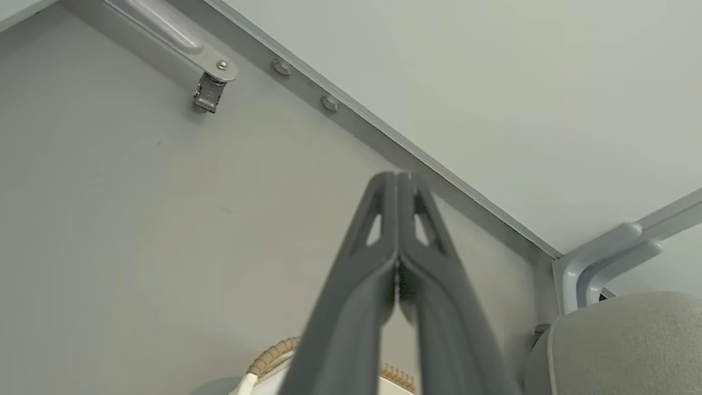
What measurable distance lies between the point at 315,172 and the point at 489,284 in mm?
374

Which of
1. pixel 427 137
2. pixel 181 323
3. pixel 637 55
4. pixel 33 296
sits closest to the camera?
pixel 33 296

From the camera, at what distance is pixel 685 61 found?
57.2cm

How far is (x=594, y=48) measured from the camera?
1.931 feet

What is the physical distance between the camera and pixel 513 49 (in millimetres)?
615

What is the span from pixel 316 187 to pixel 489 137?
0.949ft

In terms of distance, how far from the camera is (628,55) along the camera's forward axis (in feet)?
1.915

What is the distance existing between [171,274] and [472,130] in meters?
0.480

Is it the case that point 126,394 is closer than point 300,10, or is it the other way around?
point 126,394

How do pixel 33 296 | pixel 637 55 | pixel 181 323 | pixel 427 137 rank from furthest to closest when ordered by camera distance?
pixel 427 137 → pixel 637 55 → pixel 181 323 → pixel 33 296

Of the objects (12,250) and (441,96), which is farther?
(441,96)

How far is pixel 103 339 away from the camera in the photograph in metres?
0.446

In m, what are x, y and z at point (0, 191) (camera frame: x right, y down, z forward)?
(-0.335, -0.006, 0.455)

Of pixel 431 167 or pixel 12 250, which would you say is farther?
pixel 431 167

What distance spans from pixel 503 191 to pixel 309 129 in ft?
1.170

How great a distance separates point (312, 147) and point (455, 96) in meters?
0.238

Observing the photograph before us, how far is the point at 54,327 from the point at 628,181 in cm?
79.5

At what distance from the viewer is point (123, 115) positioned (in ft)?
1.868

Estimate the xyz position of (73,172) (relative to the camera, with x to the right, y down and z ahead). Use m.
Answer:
(-0.293, -0.027, 0.502)

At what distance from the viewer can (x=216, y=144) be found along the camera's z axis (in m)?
0.628

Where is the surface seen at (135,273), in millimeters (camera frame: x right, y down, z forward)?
(-219, 77, 491)

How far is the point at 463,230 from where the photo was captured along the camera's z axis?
2.807ft

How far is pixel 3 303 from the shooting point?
416mm
